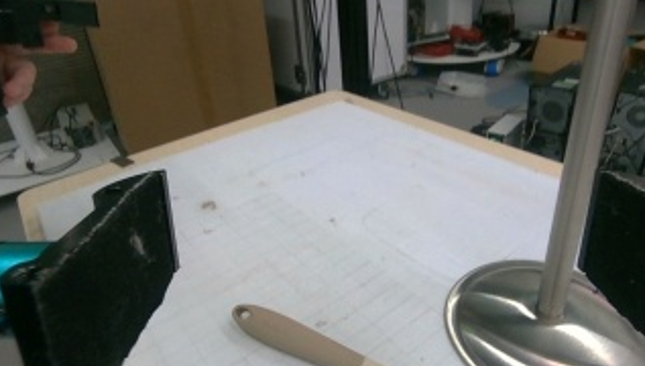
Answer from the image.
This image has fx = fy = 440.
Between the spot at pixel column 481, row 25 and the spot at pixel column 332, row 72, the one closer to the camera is the spot at pixel column 332, row 72.
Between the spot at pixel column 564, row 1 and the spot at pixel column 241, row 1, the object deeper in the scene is the spot at pixel column 564, row 1.
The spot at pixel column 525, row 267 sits 0.4 meters from the camera.
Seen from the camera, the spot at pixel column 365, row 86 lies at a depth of 1.6 meters.
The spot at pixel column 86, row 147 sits 2.1 meters from the camera.
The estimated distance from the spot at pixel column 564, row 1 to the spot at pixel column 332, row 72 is 2.2 meters.
